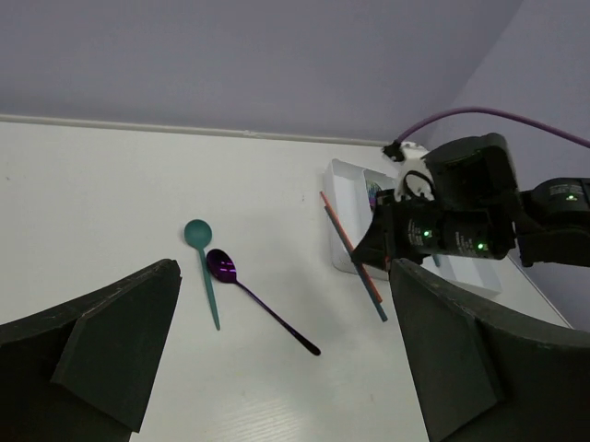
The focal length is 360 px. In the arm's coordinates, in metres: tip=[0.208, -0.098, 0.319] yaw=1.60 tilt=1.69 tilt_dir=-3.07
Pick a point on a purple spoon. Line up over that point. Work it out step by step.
Purple spoon: pixel (219, 264)
Going straight down, the gripper lands: below the image
Offset right in the image ≈ -0.009 m
Offset up in the image ≈ 0.231 m
Image right, in the arm's axes = (cos(yaw), sin(yaw)) = (cos(1.60), sin(1.60)) = (-0.029, 1.000)
Image up, in the arm's axes = (-sin(yaw), cos(yaw)) = (-1.000, -0.029)
Move = offset right × image right + offset up × image up = -0.009 × (-0.029, 1.000) + 0.231 × (-1.000, -0.029) = (-0.231, -0.016) m
Goal = tip + move = (0.208, -0.098) + (-0.231, -0.016) = (-0.023, -0.114) m
Distance to move = √((-0.231)² + (-0.016)²) = 0.232 m
Lined up to begin with (within 0.02 m)? 0.232 ≥ 0.02, so no
